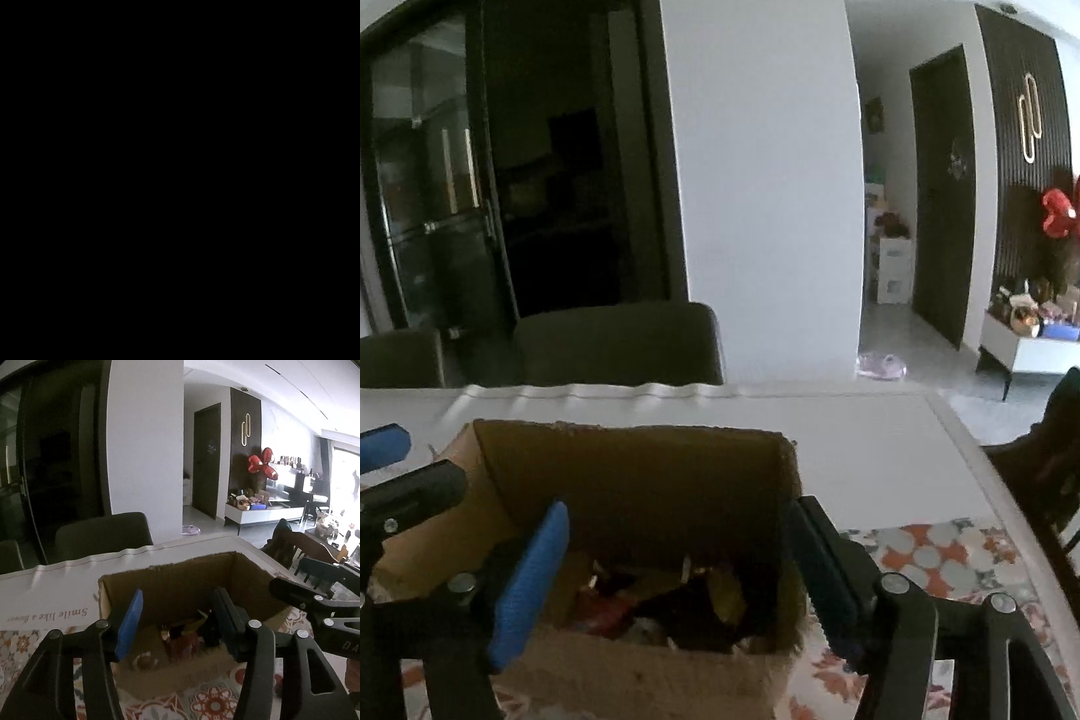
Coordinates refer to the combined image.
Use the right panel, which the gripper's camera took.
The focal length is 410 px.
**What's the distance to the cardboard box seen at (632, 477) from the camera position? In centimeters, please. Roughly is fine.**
Estimated at 26 centimeters.

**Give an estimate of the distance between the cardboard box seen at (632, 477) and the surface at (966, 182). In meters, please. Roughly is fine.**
Roughly 2.84 meters.

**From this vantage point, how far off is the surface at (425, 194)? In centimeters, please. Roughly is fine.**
Maybe 128 centimeters.

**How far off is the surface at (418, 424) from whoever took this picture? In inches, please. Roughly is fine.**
Its depth is about 21 inches.

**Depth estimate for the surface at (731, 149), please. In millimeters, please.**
1139 millimeters.

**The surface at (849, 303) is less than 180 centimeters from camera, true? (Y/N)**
Y.

